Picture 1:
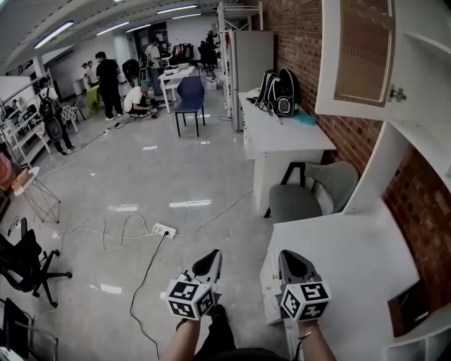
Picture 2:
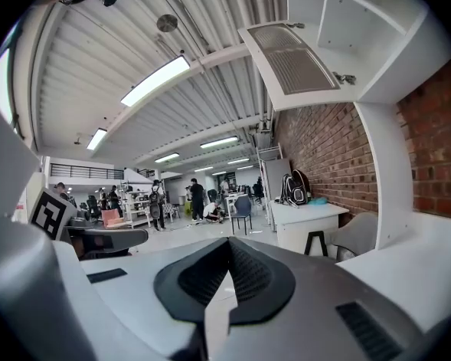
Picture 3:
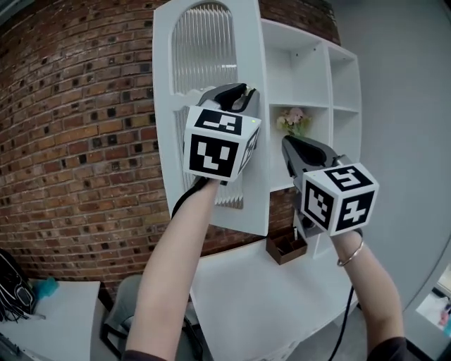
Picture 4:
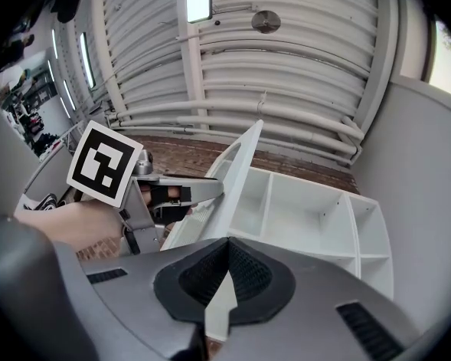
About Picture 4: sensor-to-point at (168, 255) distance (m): 0.07
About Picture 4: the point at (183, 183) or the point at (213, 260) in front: point at (213, 260)
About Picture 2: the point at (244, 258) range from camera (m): 0.08
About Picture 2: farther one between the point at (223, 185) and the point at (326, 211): point at (223, 185)
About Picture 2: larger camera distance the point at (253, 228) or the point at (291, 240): point at (253, 228)
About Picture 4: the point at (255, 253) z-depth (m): 0.07
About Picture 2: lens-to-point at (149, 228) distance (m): 3.57
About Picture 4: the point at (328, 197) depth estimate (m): 0.49
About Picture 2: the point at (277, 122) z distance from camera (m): 2.64
